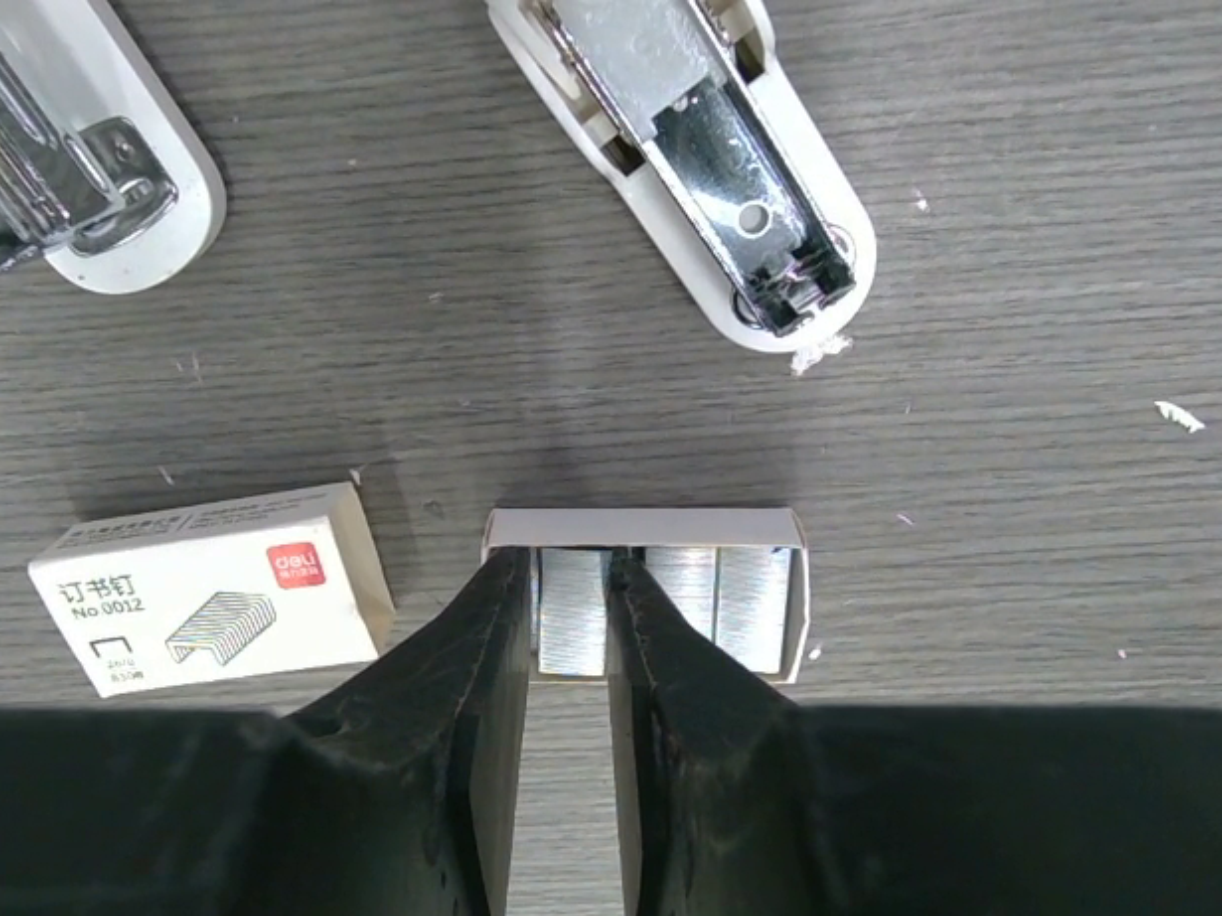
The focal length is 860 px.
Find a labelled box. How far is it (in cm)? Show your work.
Location: (213, 589)
Endpoints: (51, 619), (379, 568)
Size in the image = √((379 − 51)² + (619 − 568)²) = 332 px
True size ≈ 5.7 cm
Depth = focal length × true size / size in the image = 860 × 5.7 / 332 = 14.8 cm
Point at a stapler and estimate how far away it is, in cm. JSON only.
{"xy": [4, 130], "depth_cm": 10.6}
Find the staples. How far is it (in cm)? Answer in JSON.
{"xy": [571, 618], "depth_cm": 15.4}
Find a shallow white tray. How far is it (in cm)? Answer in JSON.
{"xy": [652, 529], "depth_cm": 15.0}
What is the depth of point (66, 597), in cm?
14.7
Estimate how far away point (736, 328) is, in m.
0.133
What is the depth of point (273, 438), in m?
0.151
